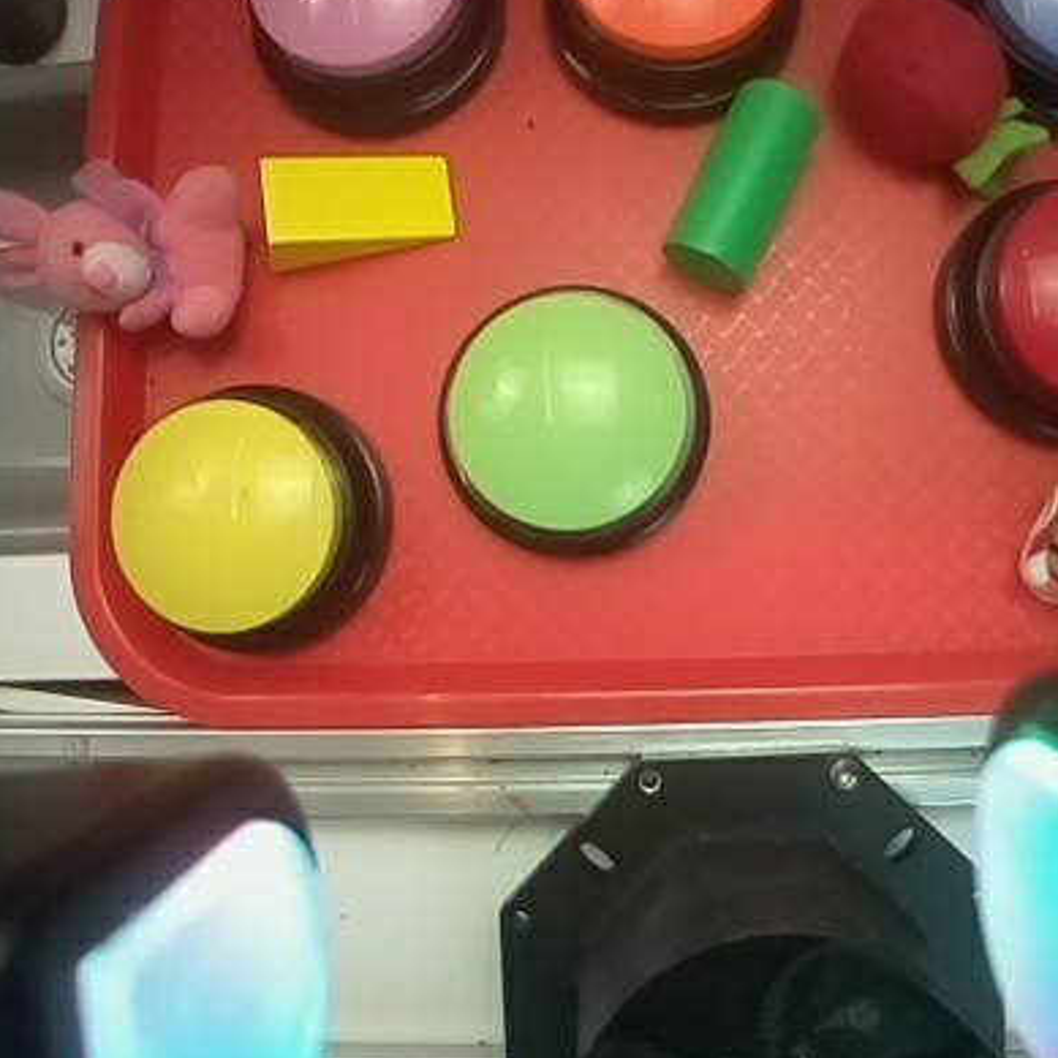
If you swept your gaze across the photo from one side edge to the other, which edge, right or left, should you start from to reach the red tray seen at <844, 553> as late as possible?
Answer: Left
To move the green button seen at <575, 409> onto the spot of the small dark green cylinder seen at <746, 183> by the shortest path, which way does it go in the image, right or left?
Answer: Right
If I drag the green button seen at <575, 409> straight toward the small dark green cylinder seen at <746, 183>, which way does it move in the image, right or left?
Answer: Right
